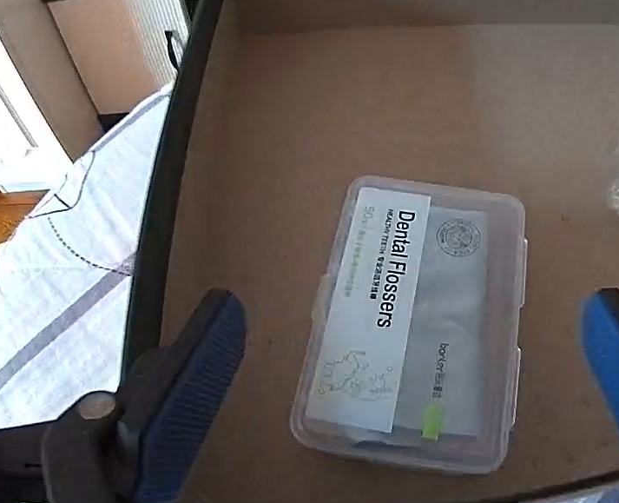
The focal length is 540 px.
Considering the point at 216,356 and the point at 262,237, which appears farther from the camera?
the point at 262,237

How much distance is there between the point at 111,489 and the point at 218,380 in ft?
0.129

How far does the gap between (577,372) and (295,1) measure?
21.1 cm

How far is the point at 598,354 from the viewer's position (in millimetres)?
96

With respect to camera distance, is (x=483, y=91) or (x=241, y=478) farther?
(x=483, y=91)

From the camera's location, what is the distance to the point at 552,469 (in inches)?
5.88

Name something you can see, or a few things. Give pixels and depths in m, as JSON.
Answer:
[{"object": "tray", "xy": [180, 141], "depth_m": 0.178}, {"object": "floss box", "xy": [411, 320], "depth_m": 0.149}]

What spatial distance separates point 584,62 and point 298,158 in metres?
0.155

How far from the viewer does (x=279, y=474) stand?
0.529 ft

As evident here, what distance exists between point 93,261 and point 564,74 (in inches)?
9.30

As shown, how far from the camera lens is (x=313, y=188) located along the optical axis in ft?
0.701

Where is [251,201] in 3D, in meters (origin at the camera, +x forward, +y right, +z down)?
(0.213, -0.023, -0.019)

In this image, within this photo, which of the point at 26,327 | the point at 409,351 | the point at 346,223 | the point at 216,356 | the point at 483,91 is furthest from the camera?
the point at 483,91

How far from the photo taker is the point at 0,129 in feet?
3.283

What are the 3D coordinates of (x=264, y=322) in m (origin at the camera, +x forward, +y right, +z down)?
(0.188, -0.016, 0.025)

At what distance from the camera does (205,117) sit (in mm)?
203

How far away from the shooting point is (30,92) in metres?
0.915

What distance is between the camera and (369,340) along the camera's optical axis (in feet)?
0.488
